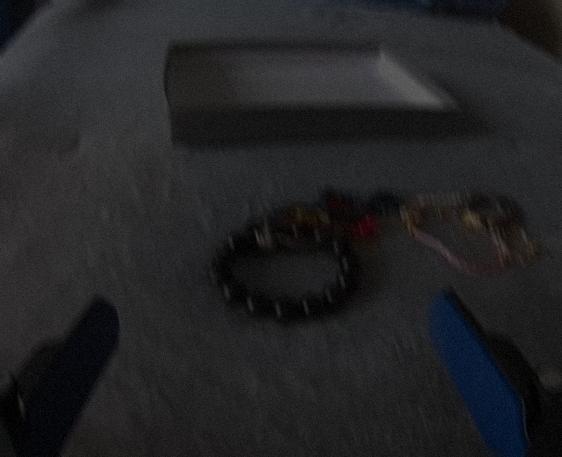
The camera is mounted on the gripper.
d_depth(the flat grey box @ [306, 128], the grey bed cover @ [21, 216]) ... 9.9 centimeters.
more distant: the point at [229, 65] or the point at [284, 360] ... The point at [229, 65].
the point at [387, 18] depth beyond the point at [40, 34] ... 31.3 centimeters.
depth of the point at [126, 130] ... 33.8 centimeters.
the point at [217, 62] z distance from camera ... 45.2 centimeters.
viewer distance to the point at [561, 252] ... 26.4 centimeters.
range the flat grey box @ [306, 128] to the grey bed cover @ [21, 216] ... 24.8 centimeters.
